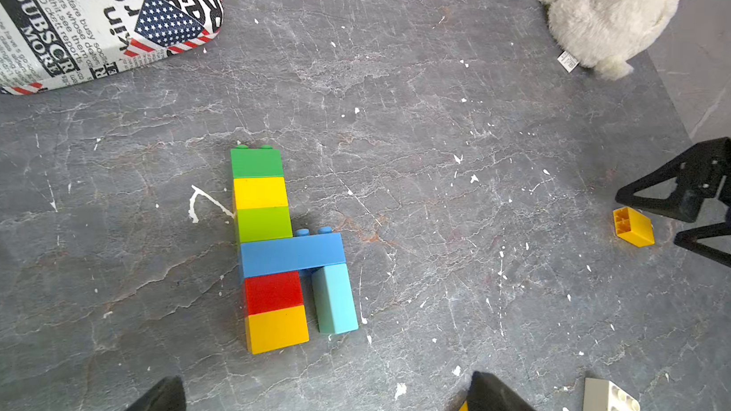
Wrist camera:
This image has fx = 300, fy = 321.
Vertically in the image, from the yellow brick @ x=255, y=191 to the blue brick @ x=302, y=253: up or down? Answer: down
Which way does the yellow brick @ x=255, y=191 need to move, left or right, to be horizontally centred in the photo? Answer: right
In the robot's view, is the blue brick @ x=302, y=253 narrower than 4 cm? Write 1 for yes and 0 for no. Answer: 1
